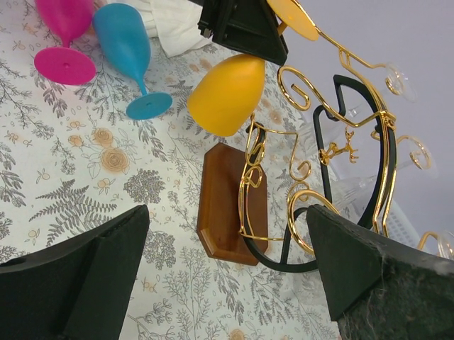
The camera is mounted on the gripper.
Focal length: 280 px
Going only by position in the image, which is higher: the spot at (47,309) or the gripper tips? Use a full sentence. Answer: The gripper tips are higher in the image.
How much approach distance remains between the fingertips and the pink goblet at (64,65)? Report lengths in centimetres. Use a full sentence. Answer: The along-axis distance from the fingertips to the pink goblet at (64,65) works out to 27.8 centimetres.
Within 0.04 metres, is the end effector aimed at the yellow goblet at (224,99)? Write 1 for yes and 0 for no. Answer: 0
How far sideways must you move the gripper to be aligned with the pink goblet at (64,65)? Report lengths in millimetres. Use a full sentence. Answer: The sideways correction needed to align the end effector with the pink goblet at (64,65) is 230 millimetres to the left.
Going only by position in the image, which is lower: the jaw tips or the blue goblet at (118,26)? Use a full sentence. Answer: The jaw tips are lower in the image.
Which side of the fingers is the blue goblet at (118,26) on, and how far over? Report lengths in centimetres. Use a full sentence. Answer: Lining my fingers up with the blue goblet at (118,26) takes a sideways move of 17.3 centimetres to the left.
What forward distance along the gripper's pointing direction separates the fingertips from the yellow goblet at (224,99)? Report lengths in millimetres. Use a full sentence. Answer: The fingertips would come level with the yellow goblet at (224,99) after a forward move of 207 millimetres.
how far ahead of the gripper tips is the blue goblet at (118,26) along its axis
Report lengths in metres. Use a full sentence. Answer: Moving straight along its axis, the tool tip reaches the level of the blue goblet at (118,26) after 0.367 metres.
